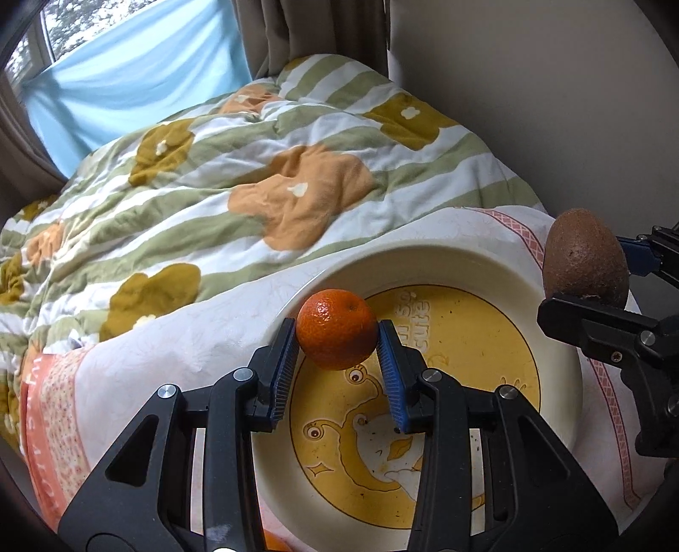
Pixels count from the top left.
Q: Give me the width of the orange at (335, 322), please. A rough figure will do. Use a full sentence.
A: A grasp on the orange at (335, 322) requires a jaw opening of about 34 mm.
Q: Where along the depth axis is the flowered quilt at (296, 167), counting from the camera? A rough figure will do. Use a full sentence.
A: The z-distance from the camera to the flowered quilt is 526 mm.
